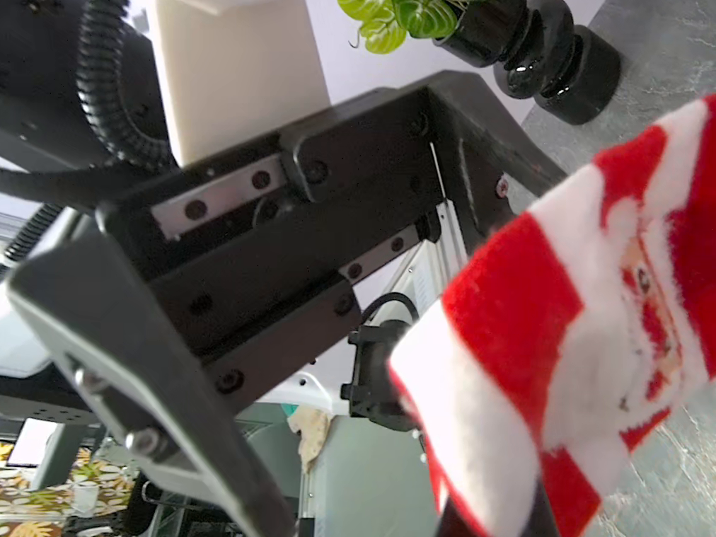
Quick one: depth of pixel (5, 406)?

35.7 centimetres

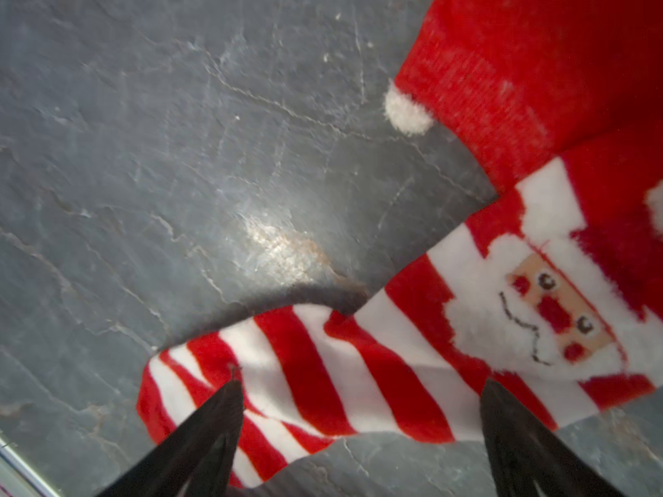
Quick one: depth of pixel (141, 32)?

11.2 centimetres

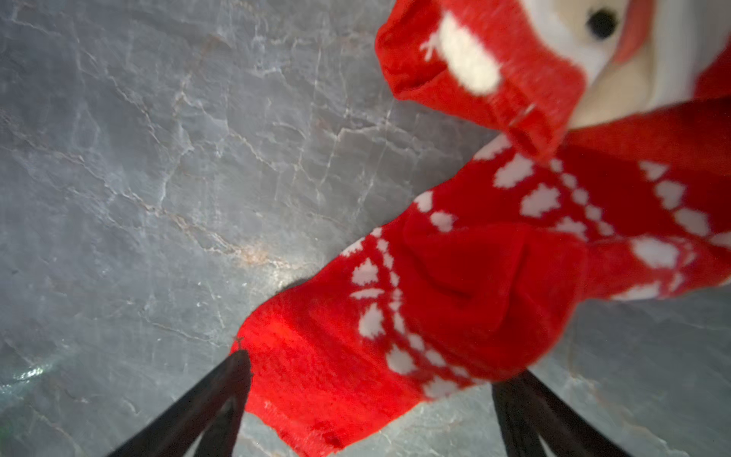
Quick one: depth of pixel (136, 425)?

17.0 centimetres

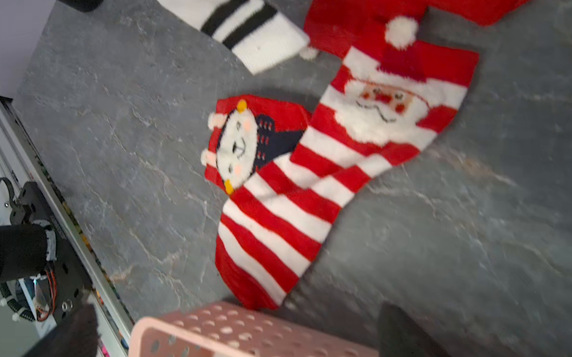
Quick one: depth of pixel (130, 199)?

34.3 centimetres

